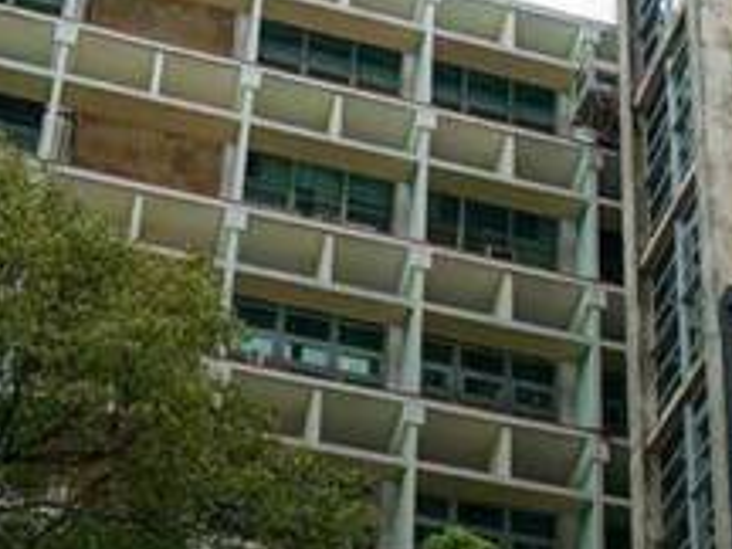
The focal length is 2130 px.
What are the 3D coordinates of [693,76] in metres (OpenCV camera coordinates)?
(3.89, -2.36, 25.35)

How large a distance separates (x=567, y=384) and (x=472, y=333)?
1896 millimetres

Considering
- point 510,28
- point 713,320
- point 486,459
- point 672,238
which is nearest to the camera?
point 713,320

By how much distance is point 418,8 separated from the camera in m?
41.5

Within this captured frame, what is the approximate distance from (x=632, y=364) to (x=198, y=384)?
11.4 m

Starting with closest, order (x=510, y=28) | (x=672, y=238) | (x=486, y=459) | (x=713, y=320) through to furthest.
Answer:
1. (x=713, y=320)
2. (x=672, y=238)
3. (x=486, y=459)
4. (x=510, y=28)

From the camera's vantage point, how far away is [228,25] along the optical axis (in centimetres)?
4125

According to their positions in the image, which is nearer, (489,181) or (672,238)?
(672,238)

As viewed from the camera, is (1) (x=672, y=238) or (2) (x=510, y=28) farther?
(2) (x=510, y=28)

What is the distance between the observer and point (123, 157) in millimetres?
38290

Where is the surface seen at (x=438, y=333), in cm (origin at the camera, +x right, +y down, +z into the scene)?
(128, 104, 3734)

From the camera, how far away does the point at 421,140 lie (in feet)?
128

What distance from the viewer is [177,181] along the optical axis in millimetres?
38264

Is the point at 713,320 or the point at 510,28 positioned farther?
the point at 510,28

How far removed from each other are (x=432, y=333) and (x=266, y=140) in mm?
4755

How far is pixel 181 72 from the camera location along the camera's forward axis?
38.8 meters

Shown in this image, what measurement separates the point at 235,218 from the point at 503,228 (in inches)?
243

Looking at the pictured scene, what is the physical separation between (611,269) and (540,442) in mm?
5825

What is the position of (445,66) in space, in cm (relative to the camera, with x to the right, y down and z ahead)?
(157, -410, 4207)

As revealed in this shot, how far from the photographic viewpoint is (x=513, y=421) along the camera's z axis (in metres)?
35.2

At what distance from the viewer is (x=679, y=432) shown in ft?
89.3

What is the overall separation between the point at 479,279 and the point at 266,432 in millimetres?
18409

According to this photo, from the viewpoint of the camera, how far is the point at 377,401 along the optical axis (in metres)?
34.6
